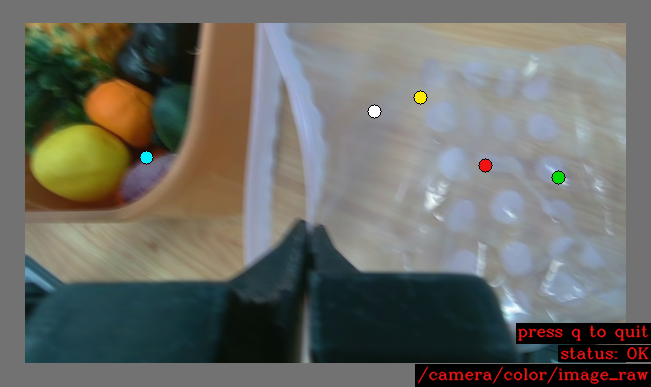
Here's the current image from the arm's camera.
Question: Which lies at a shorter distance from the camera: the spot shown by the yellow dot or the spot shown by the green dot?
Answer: The spot shown by the green dot.

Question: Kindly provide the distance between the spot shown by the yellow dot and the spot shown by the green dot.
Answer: 157 mm.

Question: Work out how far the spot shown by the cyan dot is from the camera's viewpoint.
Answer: 336 mm.

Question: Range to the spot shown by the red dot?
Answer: 306 mm.

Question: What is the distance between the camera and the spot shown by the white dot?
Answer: 350 mm.

